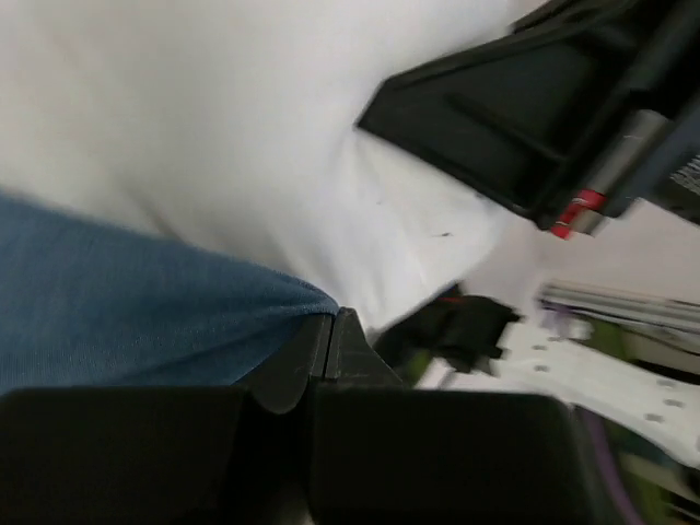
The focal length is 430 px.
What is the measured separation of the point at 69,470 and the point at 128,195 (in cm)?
11.9

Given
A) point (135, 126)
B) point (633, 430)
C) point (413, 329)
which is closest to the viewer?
point (135, 126)

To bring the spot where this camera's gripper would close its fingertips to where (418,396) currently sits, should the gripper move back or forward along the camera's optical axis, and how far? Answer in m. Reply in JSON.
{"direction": "back", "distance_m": 0.115}

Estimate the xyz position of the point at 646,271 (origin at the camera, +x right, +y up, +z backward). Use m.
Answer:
(0.448, -0.011, -0.645)

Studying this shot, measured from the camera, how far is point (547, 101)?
14.0cm

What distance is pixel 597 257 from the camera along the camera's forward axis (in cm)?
69.2

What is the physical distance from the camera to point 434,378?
1.947 ft

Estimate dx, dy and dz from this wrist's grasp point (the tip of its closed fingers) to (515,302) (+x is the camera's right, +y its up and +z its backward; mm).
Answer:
(305, -52, -630)

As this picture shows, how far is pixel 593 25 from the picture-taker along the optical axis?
0.129 metres

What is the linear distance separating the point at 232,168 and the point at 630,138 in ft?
0.420

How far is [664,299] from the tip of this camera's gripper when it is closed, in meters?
0.682

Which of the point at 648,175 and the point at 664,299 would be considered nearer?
the point at 648,175

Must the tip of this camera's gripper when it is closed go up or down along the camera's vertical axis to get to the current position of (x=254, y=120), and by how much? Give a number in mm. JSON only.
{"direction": "up", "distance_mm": 62}

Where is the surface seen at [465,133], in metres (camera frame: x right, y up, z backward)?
(0.039, 0.045, -0.147)

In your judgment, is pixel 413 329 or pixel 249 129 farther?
pixel 413 329

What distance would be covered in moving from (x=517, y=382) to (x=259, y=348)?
0.379 m

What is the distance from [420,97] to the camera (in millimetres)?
141

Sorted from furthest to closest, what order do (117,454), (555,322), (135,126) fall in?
(555,322) → (135,126) → (117,454)

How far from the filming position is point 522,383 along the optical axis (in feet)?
1.475

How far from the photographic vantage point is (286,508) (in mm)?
65

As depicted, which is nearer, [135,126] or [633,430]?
[135,126]

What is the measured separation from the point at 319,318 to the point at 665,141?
0.119 meters

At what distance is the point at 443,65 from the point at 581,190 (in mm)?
63

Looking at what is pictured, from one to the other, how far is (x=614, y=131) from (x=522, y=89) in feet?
0.108

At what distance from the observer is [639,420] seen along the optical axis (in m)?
0.384

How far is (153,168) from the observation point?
0.132m

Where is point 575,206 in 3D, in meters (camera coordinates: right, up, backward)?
(0.077, 0.020, -0.147)
